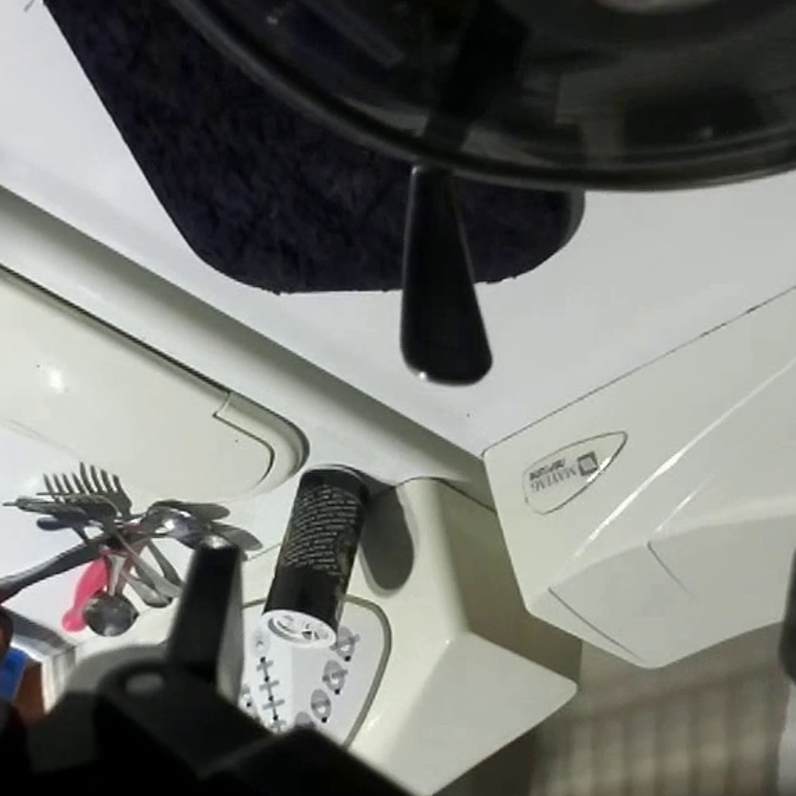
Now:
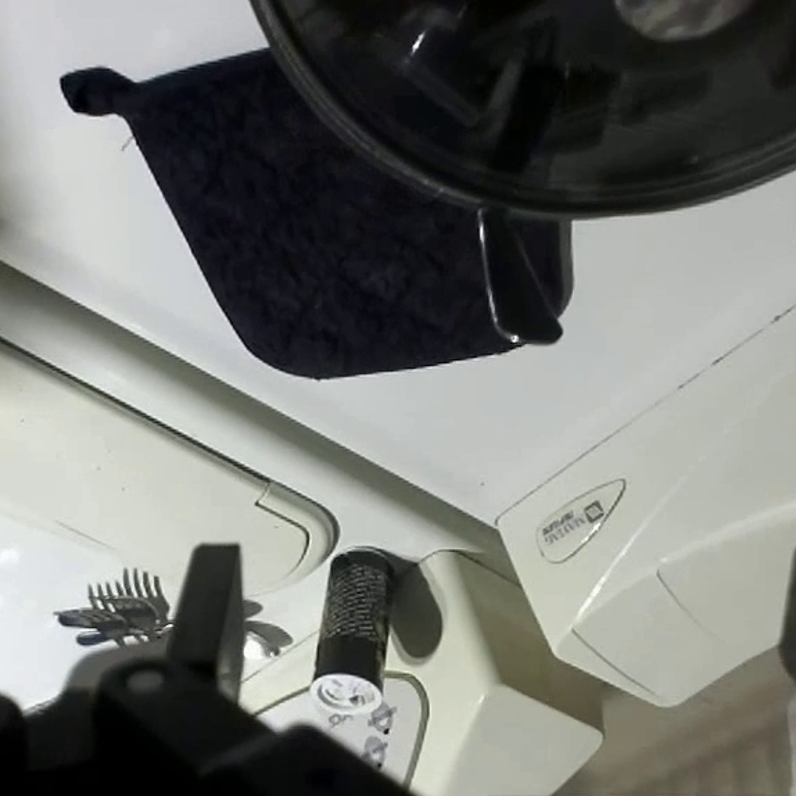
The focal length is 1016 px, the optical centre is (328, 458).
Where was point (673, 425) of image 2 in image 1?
[688, 379]
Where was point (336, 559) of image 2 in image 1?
[305, 476]
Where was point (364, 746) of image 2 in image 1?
[324, 674]
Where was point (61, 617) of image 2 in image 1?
[17, 505]
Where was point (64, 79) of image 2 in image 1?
out of view
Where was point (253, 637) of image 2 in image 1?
[219, 539]
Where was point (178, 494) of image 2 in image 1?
[128, 398]
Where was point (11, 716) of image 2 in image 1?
on the gripper
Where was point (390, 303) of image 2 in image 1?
[360, 215]
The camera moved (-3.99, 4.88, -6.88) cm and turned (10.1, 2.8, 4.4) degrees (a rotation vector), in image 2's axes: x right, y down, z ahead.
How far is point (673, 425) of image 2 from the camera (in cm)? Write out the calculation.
Same point in image 1: (688, 379)
Lens distortion: small
Without the rotation = (688, 379) rotated by (-10.1, -2.8, -4.4) degrees = (633, 533)
Parallax in y = 533 − 425 = 108 px
Pixels from centre = 533 − 458 = 75 px
Depth = (focal length × move down − pixels from centre × move ahead) / parallax = (1016 × 4.88 − 75 × (-6.88)) / 108 = (4958.08 − (-516)) / 108 = 5474.08 / 108 = 50.7 cm
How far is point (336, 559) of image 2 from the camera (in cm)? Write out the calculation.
Same point in image 1: (305, 476)
Lens distortion: small
Without the rotation = (305, 476) rotated by (-10.1, -2.8, -4.4) degrees = (263, 661)
Parallax in y = 661 − 559 = 102 px
Pixels from centre = 661 − 458 = 203 px
Depth = (focal length × move down − pixels from centre × move ahead) / parallax = (1016 × 4.88 − 203 × (-6.88)) / 102 = (4958.08 − (-1396.64)) / 102 = 6354.72 / 102 = 62.3 cm
